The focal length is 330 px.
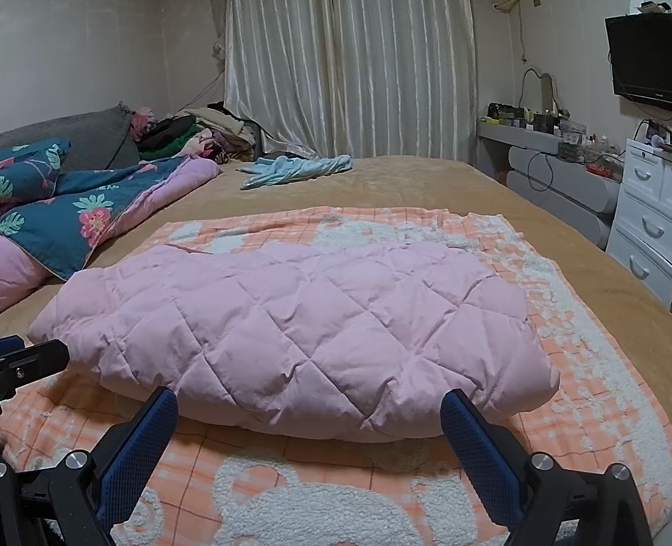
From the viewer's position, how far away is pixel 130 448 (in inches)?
2.74

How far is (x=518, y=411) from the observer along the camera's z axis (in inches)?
8.46

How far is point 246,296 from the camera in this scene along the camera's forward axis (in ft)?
1.032

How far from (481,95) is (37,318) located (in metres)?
3.344

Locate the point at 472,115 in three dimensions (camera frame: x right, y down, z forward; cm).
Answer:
(127.6, -146.5, 256.6)

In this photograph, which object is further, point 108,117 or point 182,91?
point 182,91

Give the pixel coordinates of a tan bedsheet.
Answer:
[417, 181]

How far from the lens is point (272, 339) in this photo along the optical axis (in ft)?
0.881

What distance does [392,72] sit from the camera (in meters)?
2.440

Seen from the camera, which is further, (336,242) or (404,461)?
(336,242)

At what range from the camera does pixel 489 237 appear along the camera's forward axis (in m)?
0.680

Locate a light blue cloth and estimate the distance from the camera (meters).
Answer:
(296, 170), 1.299 meters

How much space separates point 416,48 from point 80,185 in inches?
107.39

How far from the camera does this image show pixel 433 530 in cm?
18.9

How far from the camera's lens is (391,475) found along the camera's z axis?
237 mm

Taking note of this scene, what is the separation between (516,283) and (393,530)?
0.457m

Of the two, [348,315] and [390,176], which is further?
[390,176]

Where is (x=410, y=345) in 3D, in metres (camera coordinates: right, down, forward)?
(0.065, 0.061, 0.269)

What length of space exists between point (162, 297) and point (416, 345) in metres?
0.259
